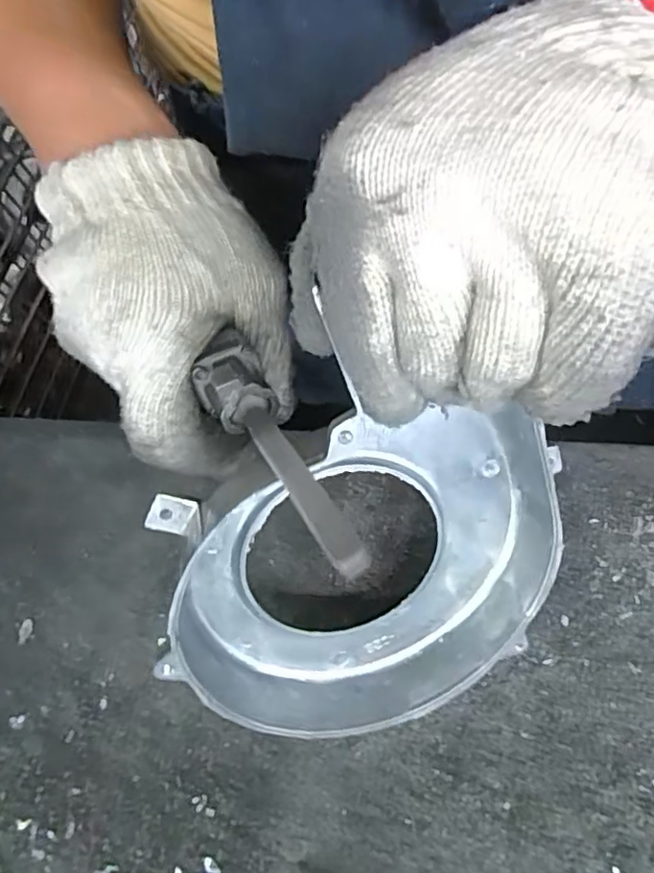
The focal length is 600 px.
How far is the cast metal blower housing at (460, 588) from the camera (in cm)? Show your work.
Opposite edges: (145, 525), (561, 525)
Real size ≈ 16.7 cm
Size in pixels = 561 − 145 = 416 px
Distance = focal length × real size / size in pixels = 600 × 16.7 / 416 = 24.1 cm
